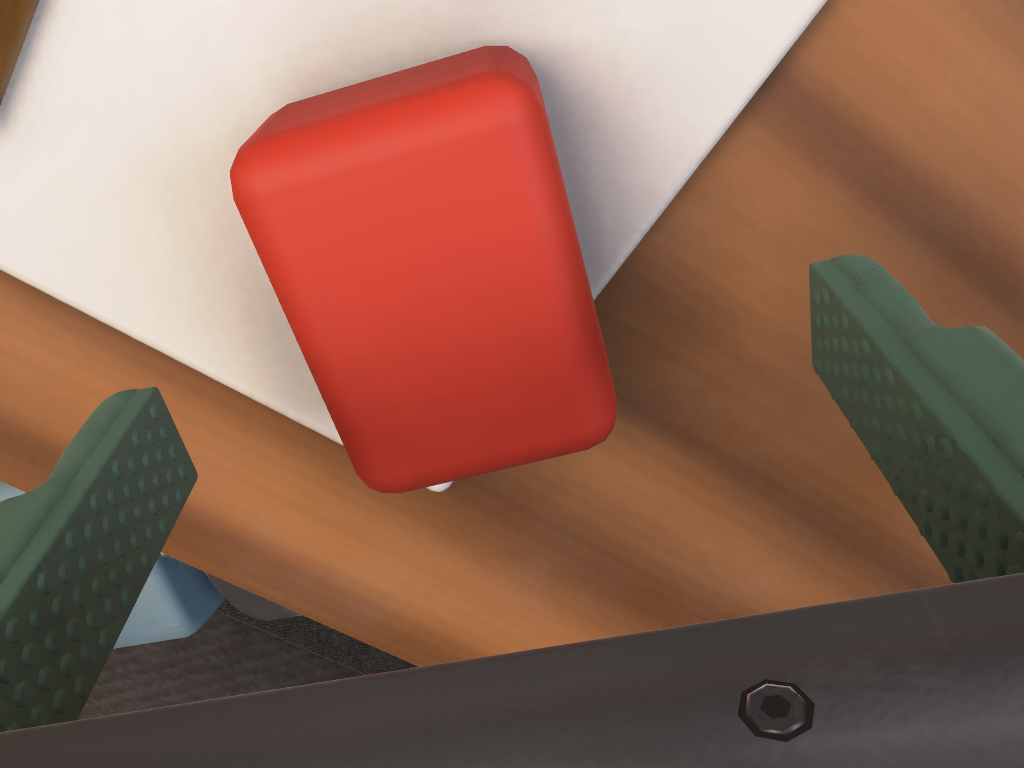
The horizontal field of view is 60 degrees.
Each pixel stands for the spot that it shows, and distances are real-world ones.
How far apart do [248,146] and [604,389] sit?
0.250ft

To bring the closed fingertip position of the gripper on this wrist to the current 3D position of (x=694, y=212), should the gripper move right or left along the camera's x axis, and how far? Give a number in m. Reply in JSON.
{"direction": "right", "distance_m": 0.045}

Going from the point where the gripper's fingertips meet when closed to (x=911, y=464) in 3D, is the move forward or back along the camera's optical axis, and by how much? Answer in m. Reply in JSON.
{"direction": "back", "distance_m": 0.042}

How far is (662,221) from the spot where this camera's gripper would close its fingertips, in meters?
0.068

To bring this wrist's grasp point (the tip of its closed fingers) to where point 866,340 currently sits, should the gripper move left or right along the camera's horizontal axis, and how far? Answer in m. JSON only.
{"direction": "right", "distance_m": 0.053}

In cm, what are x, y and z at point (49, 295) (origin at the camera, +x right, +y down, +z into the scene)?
(-10.7, -2.1, 20.4)

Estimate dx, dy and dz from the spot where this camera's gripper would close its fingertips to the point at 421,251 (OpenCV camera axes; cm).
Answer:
(-1.1, -2.1, -0.3)

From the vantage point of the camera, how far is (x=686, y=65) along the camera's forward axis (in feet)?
0.568

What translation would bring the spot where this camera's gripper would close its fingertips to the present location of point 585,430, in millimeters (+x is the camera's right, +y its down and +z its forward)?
(19, 10, 15)

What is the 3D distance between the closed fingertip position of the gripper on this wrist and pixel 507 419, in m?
0.016

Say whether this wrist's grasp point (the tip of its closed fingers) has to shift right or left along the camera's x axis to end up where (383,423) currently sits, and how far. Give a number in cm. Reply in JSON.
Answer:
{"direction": "left", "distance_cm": 2.0}

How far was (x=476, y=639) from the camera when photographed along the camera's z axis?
0.262 m

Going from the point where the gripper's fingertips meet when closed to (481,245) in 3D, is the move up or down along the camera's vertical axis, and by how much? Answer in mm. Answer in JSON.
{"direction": "up", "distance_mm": 22}

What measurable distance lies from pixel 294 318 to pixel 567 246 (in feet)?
0.164

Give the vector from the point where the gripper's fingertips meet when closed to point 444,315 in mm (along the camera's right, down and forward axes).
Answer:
(-7, -11, 3)

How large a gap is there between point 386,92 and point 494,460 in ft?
0.231

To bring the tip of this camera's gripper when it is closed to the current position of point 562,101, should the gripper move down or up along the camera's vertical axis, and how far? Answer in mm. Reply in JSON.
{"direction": "up", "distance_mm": 55}

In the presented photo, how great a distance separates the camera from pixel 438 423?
167 mm

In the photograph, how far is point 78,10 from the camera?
0.167m

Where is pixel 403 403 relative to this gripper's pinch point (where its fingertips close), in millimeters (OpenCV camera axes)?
(-16, 5, 12)
